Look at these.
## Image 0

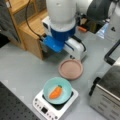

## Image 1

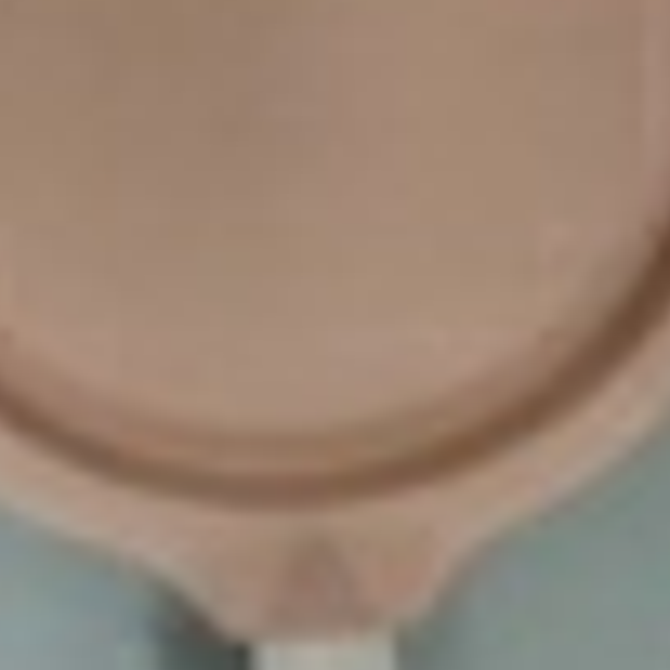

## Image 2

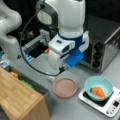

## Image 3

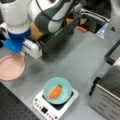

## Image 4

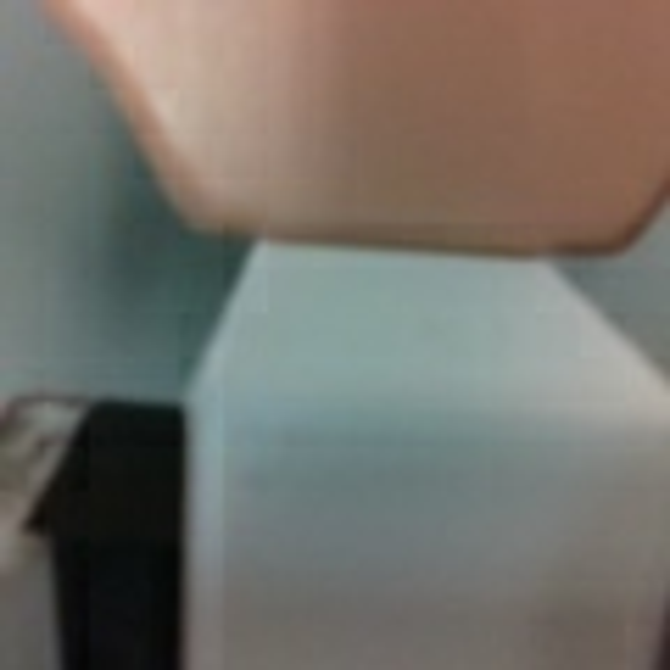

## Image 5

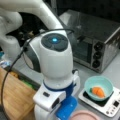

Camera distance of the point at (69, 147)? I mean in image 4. roughly 19.3 cm
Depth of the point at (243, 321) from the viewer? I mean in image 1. roughly 26.9 cm
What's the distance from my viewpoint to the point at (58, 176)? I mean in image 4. roughly 19.5 cm
